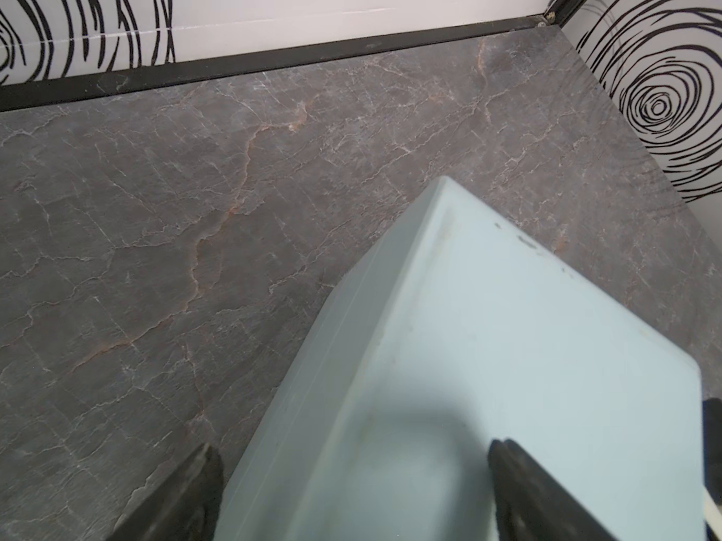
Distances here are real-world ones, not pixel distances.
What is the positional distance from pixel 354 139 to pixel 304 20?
0.460 feet

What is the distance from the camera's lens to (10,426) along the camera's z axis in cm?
18.9

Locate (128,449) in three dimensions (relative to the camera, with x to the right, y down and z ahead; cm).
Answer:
(-13.4, 9.7, 20.4)

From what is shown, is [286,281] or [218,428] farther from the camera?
[286,281]

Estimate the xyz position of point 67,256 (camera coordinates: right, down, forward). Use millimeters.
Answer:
(-188, -9, 221)

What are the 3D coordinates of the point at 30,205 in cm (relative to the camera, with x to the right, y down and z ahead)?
(-21.4, -4.0, 22.2)

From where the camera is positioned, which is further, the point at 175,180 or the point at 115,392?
the point at 175,180

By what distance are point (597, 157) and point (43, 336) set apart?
1.962ft

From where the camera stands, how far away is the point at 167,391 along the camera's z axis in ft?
0.719

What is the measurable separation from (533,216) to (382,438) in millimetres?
367

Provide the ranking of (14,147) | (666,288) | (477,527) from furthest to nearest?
(666,288) → (14,147) → (477,527)

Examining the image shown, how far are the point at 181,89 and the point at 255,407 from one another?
247mm

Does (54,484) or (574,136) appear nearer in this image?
(54,484)

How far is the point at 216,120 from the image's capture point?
0.289m

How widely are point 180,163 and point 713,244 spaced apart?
687 mm

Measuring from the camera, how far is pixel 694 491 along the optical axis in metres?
0.126

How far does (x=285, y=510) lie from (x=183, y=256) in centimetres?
20.3

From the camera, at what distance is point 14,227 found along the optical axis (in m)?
0.216

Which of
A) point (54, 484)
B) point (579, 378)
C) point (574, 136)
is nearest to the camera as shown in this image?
point (579, 378)

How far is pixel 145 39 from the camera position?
0.291 metres

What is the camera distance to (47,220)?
22.3 cm

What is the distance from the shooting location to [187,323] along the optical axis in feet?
0.769

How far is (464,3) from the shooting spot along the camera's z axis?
47.8cm
